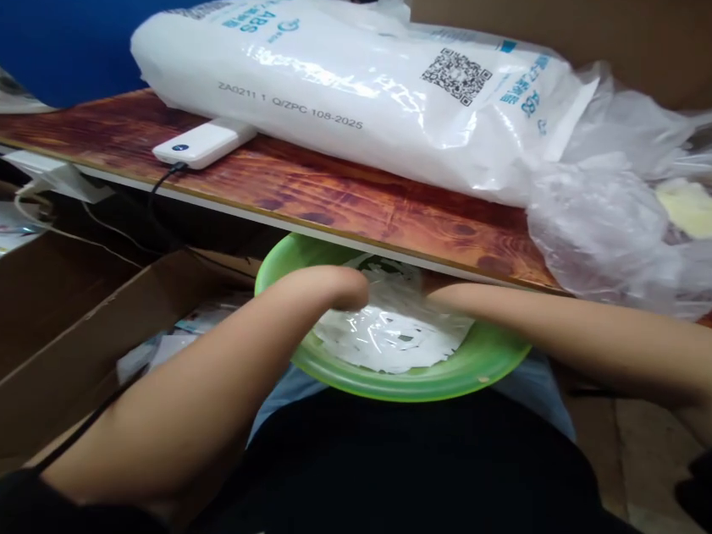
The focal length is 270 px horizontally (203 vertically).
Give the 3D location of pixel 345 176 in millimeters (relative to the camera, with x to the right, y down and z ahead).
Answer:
(-15, -184, 400)

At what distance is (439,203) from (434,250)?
4.43 inches

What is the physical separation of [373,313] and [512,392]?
226 mm

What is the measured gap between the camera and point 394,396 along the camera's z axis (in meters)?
0.252

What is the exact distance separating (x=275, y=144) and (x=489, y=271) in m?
0.430

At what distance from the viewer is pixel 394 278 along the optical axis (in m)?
0.473

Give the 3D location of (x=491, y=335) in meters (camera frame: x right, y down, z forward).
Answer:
(0.186, 0.124, 0.354)

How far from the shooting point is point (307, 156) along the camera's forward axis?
0.429 metres

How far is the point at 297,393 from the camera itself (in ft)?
1.235

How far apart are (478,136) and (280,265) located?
0.322 meters

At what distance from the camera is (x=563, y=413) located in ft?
1.221

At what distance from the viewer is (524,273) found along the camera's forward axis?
294 mm

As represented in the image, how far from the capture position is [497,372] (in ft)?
0.862

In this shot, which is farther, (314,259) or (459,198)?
(314,259)

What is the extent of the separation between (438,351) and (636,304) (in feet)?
0.799

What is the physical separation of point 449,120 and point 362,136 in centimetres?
11.2

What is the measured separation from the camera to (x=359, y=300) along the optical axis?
27.6cm

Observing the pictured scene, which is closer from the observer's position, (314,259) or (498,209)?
(498,209)

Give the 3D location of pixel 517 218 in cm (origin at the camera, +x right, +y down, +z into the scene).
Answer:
(23.1, -9.3, 34.9)

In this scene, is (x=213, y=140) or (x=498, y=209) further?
(x=213, y=140)

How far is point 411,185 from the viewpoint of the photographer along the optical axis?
390 millimetres
